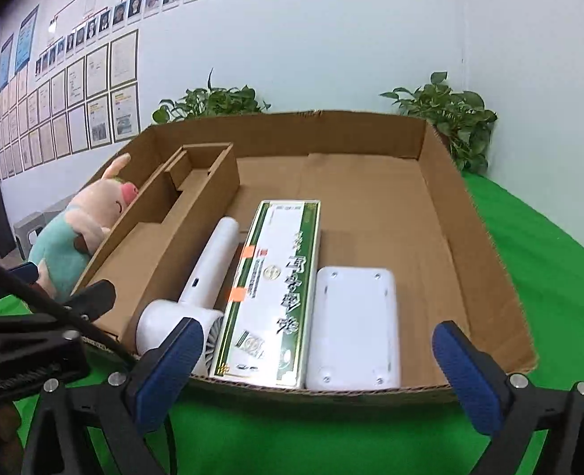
camera distance the surface at 206,24 minus the surface at 239,435: 33 inches
the surface at 406,431 z-depth: 6 inches
depth reading for the surface at 213,42: 41 inches
the surface at 357,269 to the surface at 206,24 dist: 55 inches
the surface at 406,431 / the surface at 239,435 distance: 5 inches
distance from camera to the surface at 224,440: 6 inches
